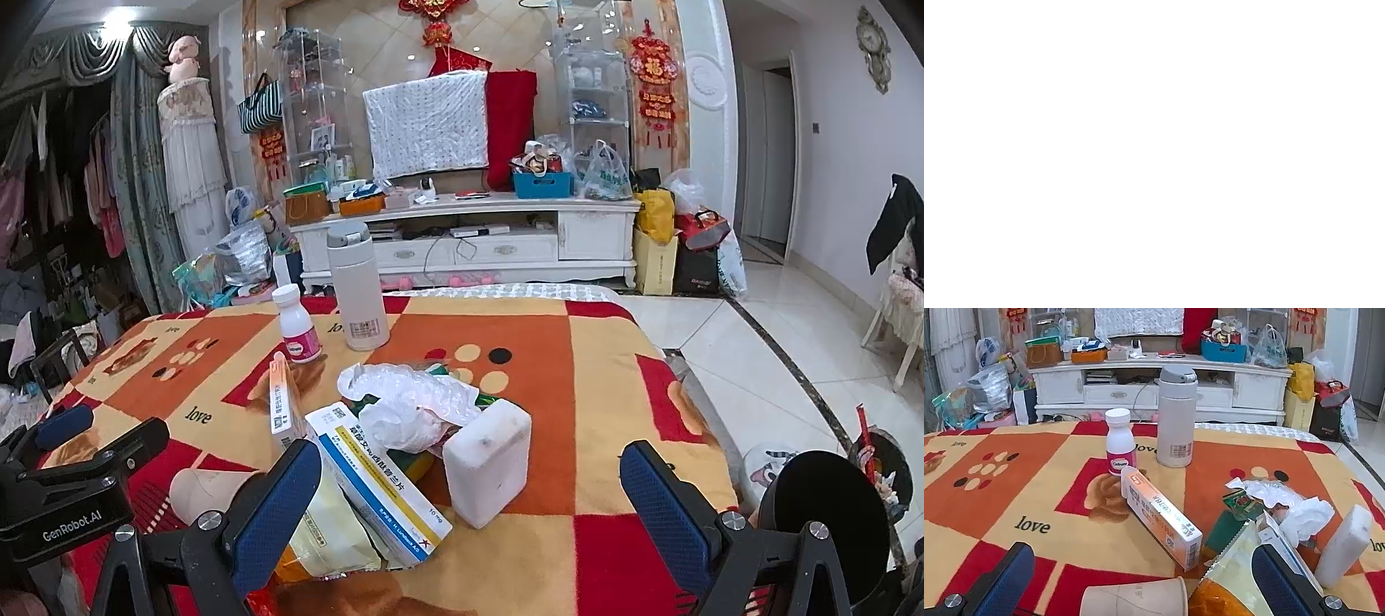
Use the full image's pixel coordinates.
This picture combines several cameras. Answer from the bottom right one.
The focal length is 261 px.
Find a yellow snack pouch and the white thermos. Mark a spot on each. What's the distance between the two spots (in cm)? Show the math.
Yellow snack pouch: at (1236, 587), depth ≈ 19.2 cm
White thermos: at (1175, 415), depth ≈ 42.0 cm
Offset in the image plane ≈ 19.5 cm
Depth offset = 42.0 − 19.2 = 22.8 cm
Straight-line distance = √(offset in the image plane² + depth offset²) = √(19.5² + 22.8²) = 30.0 cm
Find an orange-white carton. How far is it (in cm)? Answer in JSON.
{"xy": [1159, 517], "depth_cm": 29.1}
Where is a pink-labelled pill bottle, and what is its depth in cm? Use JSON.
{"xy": [1120, 442], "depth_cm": 42.6}
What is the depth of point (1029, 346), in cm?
175.2
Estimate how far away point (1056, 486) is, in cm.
42.8
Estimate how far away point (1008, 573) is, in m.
0.081
